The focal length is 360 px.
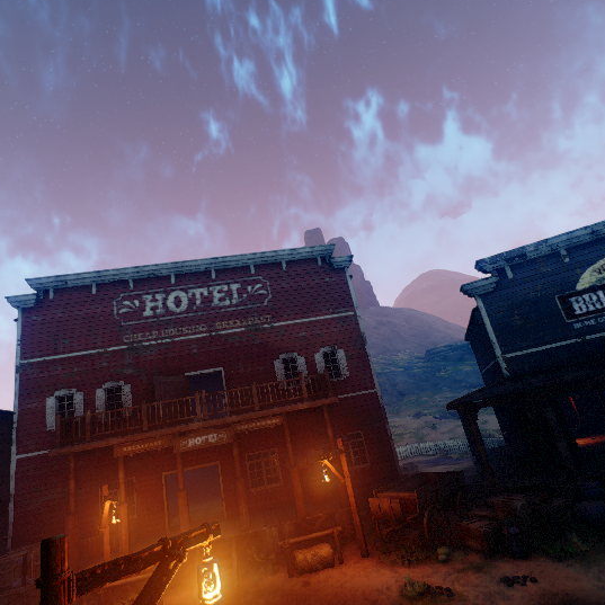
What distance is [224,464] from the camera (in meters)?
15.2

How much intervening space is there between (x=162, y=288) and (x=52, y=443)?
8.10 metres

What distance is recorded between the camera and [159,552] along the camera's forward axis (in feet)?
10.8

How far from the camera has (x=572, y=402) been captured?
18986mm

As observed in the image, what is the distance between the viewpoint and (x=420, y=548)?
982 centimetres

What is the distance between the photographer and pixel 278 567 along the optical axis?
35.2 ft

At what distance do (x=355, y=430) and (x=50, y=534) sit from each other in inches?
514

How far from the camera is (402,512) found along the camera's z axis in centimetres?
997

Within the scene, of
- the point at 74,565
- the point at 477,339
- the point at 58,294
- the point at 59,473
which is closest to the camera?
the point at 74,565

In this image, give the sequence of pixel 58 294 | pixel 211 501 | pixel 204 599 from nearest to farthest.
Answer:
pixel 204 599 < pixel 58 294 < pixel 211 501

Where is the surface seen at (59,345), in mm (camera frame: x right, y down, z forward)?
(-11123, 1976, 15923)

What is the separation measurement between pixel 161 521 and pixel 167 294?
32.6 ft

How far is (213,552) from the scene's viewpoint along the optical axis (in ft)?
38.5

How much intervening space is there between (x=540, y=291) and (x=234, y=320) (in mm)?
12926

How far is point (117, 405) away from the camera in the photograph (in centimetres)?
1896

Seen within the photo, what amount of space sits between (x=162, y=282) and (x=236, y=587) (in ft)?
42.9

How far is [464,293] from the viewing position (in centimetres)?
1525

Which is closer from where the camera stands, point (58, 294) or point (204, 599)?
point (204, 599)

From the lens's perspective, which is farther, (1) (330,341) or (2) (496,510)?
(1) (330,341)

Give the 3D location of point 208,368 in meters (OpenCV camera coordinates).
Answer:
(-4.39, 3.13, 16.53)

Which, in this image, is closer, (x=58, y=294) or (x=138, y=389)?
(x=138, y=389)

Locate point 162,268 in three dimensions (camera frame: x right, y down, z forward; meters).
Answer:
(-6.98, -1.65, 17.73)

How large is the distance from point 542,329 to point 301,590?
1202 cm
